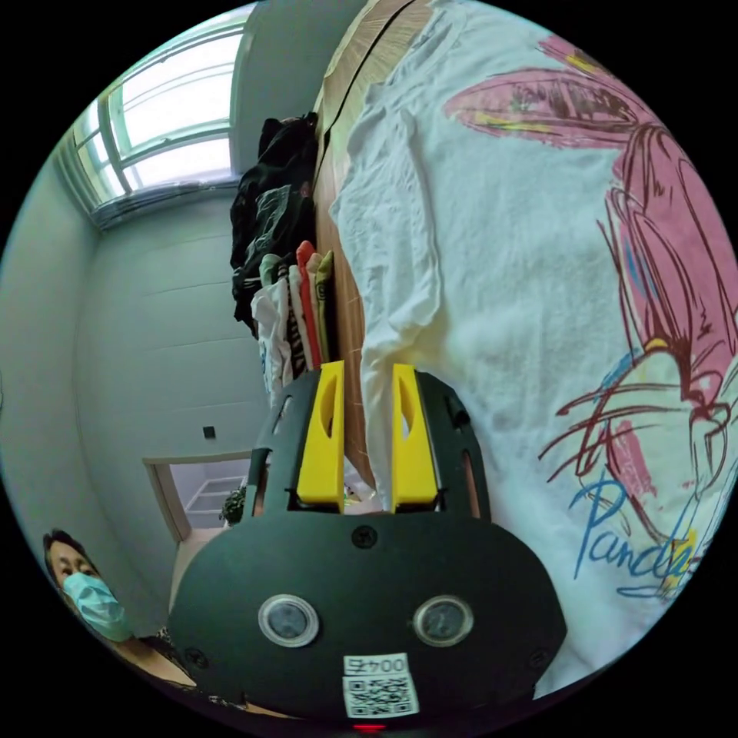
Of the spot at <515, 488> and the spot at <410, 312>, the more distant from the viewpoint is the spot at <410, 312>.
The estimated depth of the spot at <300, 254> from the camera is 37.4 centimetres.
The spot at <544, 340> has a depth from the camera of 6.6 centimetres.
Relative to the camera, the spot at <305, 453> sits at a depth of 7.1 centimetres.
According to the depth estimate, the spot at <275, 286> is 34.7 centimetres from the camera.
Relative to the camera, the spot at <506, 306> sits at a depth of 8.1 centimetres.
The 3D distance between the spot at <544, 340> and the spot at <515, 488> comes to 6.6 centimetres.
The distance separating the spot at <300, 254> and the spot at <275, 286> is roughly 8.9 centimetres.
